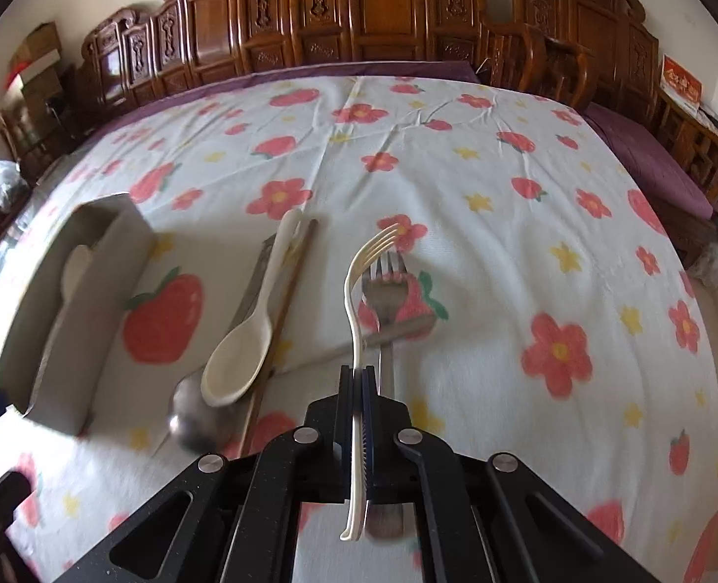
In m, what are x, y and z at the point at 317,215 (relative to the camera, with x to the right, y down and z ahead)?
(-0.033, -0.060, 0.232)

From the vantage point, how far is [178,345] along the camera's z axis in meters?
0.176

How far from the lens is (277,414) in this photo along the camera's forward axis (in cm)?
15.1

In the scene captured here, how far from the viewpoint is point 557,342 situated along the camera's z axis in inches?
6.32

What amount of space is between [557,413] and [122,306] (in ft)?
1.047

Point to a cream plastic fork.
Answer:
[353, 315]

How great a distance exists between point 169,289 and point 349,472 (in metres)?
0.203

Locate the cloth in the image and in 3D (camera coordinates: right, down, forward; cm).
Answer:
(482, 245), at (8.9, -3.4, 20.6)

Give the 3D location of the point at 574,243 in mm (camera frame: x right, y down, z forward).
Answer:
(177, -41, 203)

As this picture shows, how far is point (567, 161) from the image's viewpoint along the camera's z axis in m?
0.274

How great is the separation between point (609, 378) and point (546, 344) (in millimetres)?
56

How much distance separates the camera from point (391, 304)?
0.172m

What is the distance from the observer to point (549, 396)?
0.143 meters

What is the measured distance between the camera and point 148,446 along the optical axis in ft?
0.452

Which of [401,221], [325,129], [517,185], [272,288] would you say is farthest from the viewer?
[325,129]

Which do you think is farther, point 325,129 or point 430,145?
point 325,129

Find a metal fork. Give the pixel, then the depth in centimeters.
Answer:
(383,289), 17.6 centimeters

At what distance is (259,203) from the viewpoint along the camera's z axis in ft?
0.812

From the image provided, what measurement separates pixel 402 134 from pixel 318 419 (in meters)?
0.305

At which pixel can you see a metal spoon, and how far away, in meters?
(201, 422), 0.140 meters

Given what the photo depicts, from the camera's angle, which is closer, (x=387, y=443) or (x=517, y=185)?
(x=387, y=443)
